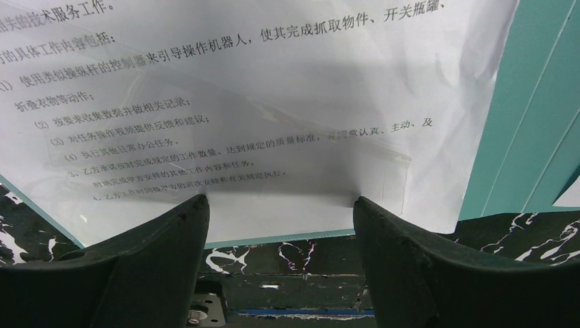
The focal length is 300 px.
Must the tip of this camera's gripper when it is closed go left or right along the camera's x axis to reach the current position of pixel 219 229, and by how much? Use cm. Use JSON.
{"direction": "left", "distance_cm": 3.5}

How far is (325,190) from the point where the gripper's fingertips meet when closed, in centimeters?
2.3

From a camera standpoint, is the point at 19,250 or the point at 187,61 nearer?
the point at 187,61

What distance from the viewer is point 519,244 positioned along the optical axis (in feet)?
0.602

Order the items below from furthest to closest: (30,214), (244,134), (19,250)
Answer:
(19,250) > (30,214) > (244,134)

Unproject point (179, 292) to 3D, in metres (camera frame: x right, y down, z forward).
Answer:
(-0.039, 0.047, 0.109)

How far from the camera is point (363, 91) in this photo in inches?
4.23

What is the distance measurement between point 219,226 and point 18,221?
0.360 ft

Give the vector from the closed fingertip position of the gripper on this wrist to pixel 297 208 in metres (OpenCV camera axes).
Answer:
(0.009, 0.004, 0.004)

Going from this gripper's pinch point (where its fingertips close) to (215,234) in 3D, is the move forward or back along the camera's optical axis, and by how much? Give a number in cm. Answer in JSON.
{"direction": "forward", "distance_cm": 2.0}

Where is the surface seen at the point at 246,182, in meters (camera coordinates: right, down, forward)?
(-0.018, 0.007, 0.140)

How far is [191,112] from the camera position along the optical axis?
113 mm

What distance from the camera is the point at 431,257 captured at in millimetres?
74

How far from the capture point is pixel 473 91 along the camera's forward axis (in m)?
0.108

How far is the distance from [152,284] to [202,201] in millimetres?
56

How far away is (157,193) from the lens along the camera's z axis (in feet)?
0.476

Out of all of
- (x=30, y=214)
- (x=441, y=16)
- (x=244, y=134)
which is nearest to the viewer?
(x=441, y=16)

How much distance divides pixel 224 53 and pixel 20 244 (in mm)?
182

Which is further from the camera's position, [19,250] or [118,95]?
[19,250]

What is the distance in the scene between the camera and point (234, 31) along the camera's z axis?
0.305 feet

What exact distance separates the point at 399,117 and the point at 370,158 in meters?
0.022

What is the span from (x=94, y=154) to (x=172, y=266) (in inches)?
2.51

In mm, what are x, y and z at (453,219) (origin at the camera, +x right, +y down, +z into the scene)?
(91, 28, 158)

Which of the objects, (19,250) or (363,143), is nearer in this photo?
(363,143)

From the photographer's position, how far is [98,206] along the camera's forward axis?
5.95 inches

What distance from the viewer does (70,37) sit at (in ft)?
0.306

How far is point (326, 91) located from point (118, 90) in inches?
2.96
